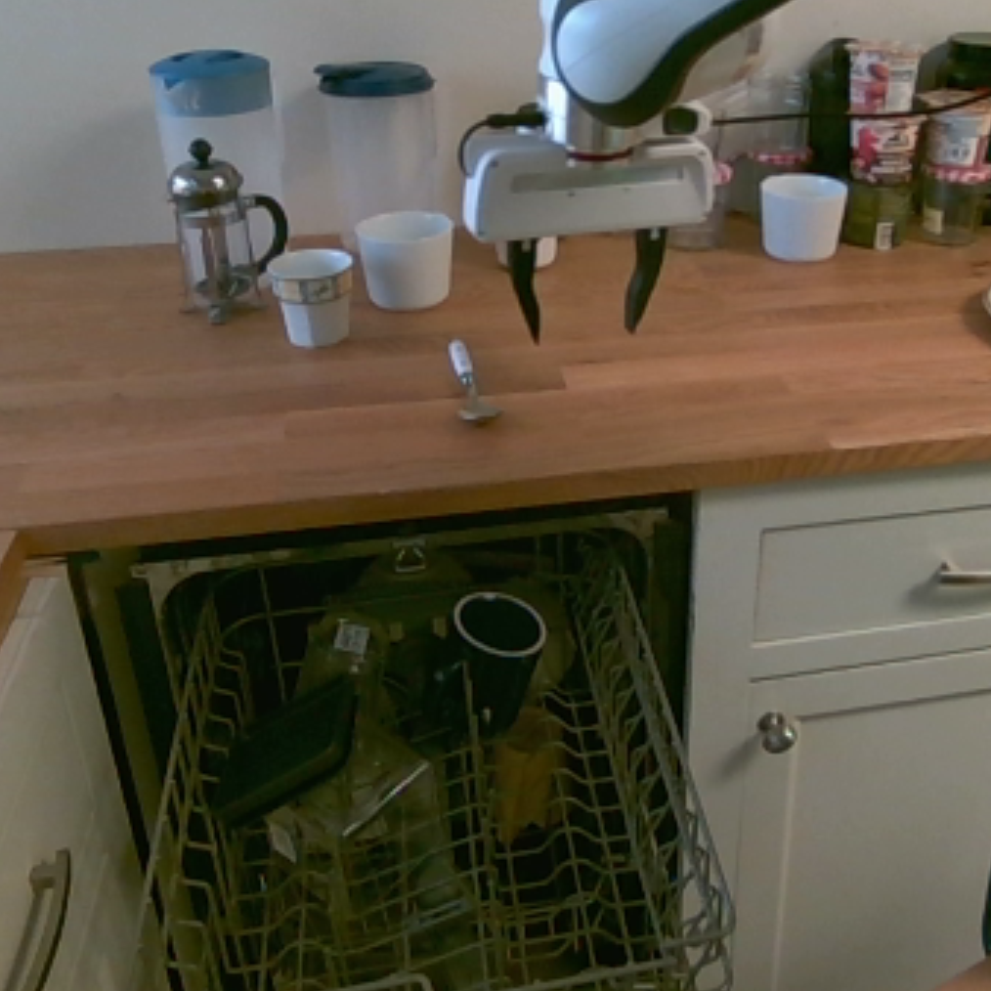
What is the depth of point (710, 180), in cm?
93.6
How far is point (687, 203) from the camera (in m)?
0.94
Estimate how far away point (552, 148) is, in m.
0.89
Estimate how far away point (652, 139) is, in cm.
88.6
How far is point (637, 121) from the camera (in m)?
0.74
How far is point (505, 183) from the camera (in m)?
0.89
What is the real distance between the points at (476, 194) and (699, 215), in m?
0.19
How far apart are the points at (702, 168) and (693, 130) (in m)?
0.04
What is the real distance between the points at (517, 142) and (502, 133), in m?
0.01
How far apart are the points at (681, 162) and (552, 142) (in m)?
0.11
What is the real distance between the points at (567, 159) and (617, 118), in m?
0.16
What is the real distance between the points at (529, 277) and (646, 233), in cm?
10.2
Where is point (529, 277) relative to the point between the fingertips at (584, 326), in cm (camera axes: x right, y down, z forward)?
-4.4, -3.8, -5.3
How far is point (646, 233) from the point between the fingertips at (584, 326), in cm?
9.8
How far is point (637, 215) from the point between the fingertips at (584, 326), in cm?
11.2
